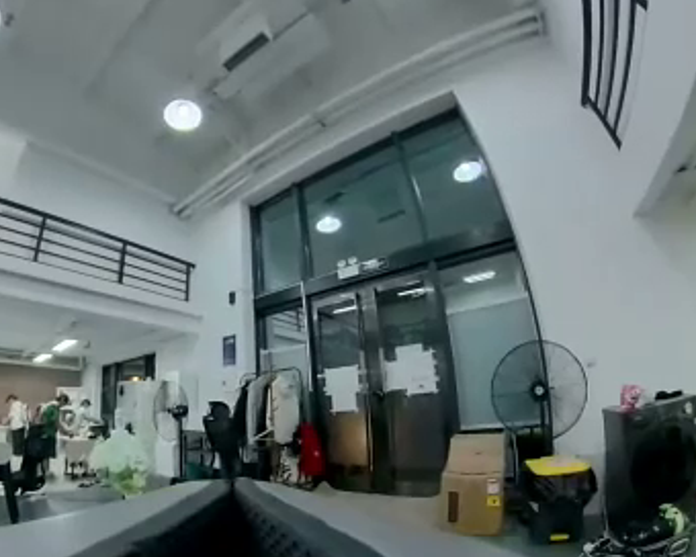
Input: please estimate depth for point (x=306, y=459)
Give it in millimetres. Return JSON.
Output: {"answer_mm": 3489}
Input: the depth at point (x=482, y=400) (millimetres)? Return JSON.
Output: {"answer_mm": 3502}
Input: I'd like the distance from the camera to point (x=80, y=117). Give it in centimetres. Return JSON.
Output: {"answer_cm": 400.5}
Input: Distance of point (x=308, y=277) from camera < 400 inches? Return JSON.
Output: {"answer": true}
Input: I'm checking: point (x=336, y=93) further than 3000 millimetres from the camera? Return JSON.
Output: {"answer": true}
